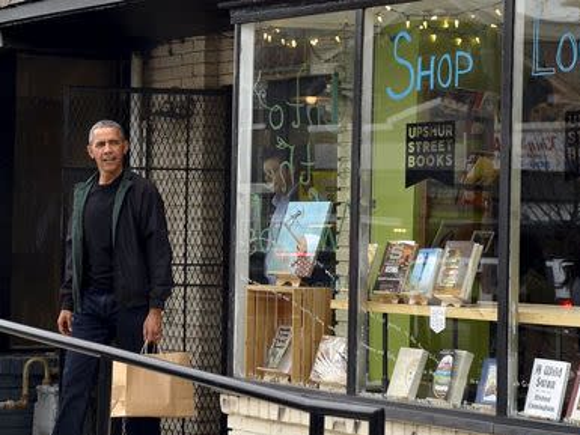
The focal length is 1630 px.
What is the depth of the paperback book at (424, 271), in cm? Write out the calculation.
Edge pixels: (430, 247), (415, 302)
Actual size ≈ 25.2 cm
Size in pixels = √((430 - 415)² + (302 - 247)²) = 57 px
Depth = focal length · actual size / size in pixels = 1630 · 25.2 / 57 = 720.6 cm
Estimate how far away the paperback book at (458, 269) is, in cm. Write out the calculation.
Edge pixels: (465, 241), (448, 304)
Actual size ≈ 28.5 cm
Size in pixels = √((465 - 448)² + (304 - 241)²) = 65 px
Depth = focal length · actual size / size in pixels = 1630 · 28.5 / 65 = 714.7 cm
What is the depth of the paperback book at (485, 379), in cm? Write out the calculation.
Edge pixels: (489, 357), (485, 405)
Actual size ≈ 19.9 cm
Size in pixels = √((489 - 485)² + (405 - 357)²) = 48 px
Depth = focal length · actual size / size in pixels = 1630 · 19.9 / 48 = 675.8 cm
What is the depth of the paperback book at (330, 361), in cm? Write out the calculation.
Edge pixels: (329, 335), (329, 386)
Actual size ≈ 23.9 cm
Size in pixels = 386 - 335 = 51 px
Depth = focal length · actual size / size in pixels = 1630 · 23.9 / 51 = 763.9 cm
